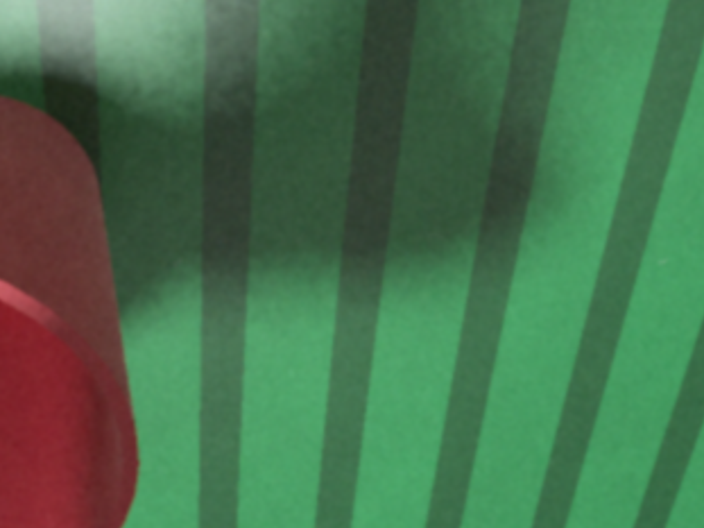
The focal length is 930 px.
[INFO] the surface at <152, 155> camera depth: 258 mm.
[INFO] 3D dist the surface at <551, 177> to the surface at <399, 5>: 72 mm.
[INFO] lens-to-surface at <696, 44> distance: 273 mm.
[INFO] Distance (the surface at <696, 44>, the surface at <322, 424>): 164 mm.
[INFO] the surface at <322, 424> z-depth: 313 mm.
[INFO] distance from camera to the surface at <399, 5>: 252 mm.
